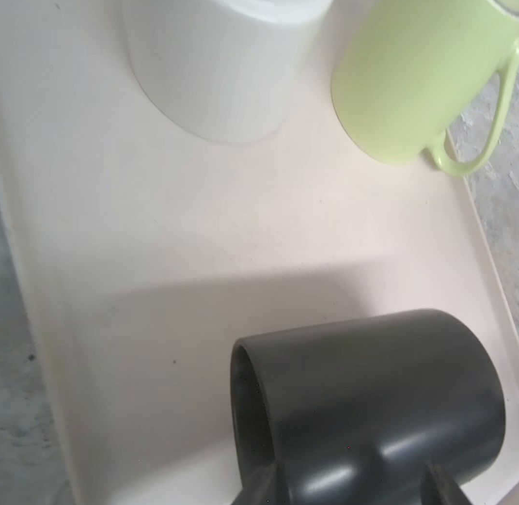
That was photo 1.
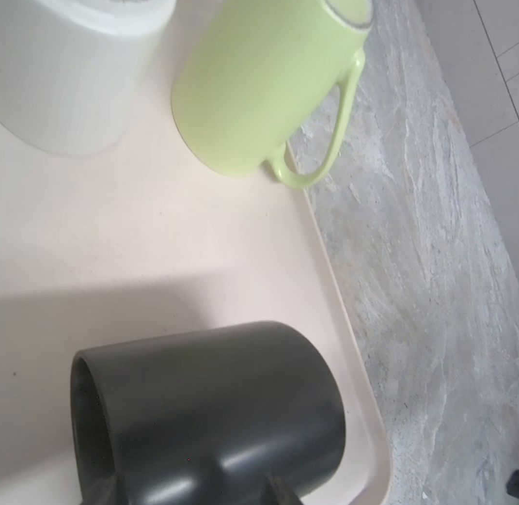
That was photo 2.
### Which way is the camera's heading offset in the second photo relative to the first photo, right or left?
right

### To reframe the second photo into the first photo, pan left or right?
left

